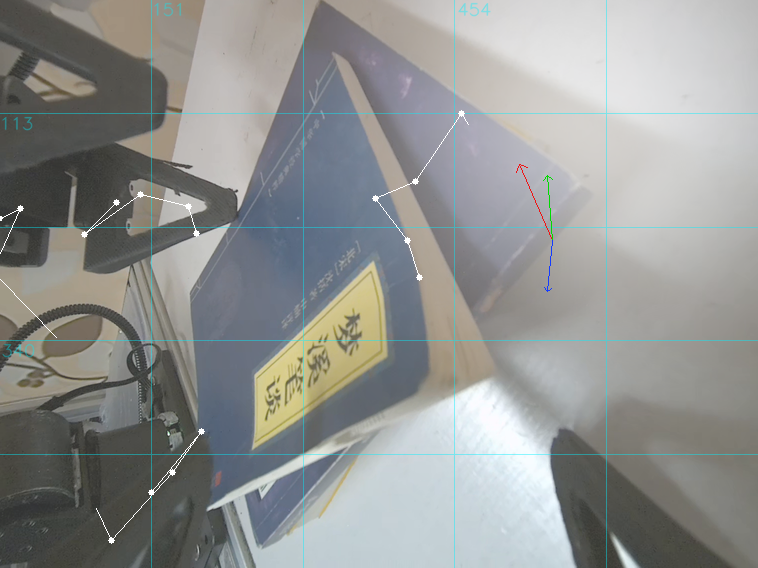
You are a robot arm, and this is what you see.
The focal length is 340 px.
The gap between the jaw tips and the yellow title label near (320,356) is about 3 centimetres.
